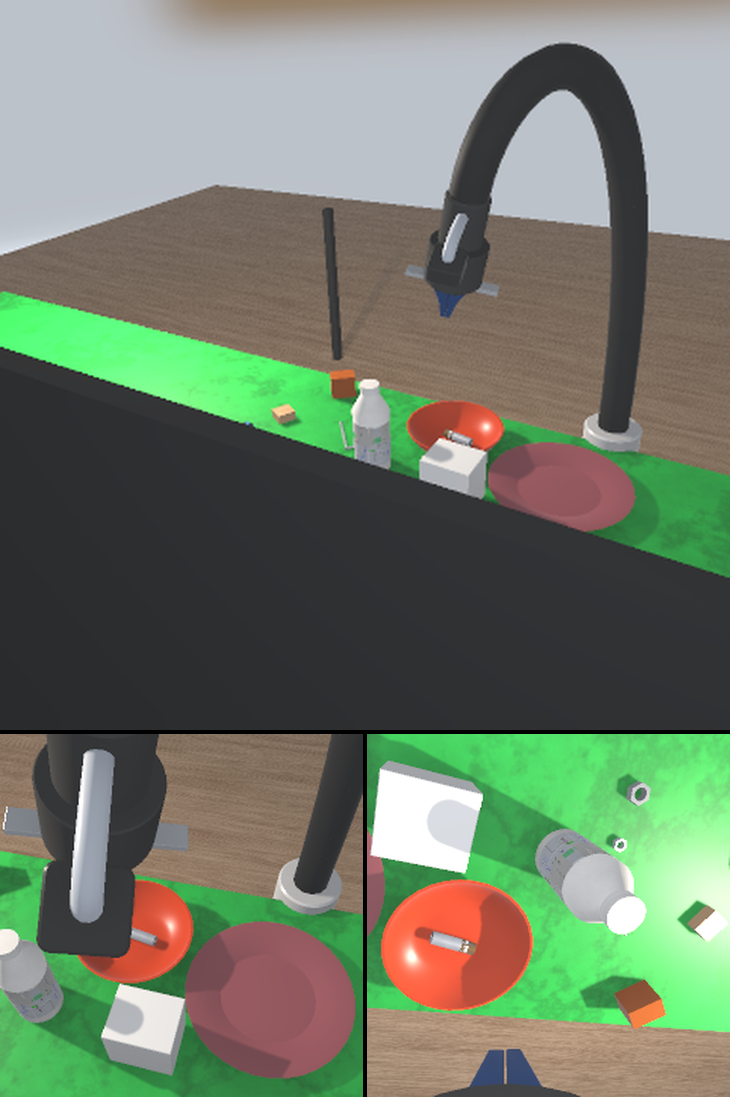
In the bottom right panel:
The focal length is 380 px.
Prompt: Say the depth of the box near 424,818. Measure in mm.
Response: 278 millimeters.

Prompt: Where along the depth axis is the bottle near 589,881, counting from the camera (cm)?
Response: 30.3 centimeters.

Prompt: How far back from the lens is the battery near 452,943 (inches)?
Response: 15.7 inches.

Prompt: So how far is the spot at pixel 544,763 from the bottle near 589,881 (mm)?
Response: 137 millimeters.

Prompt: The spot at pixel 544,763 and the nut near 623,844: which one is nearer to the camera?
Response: The spot at pixel 544,763.

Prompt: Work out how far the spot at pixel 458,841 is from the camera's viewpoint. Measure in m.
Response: 0.294 meters.

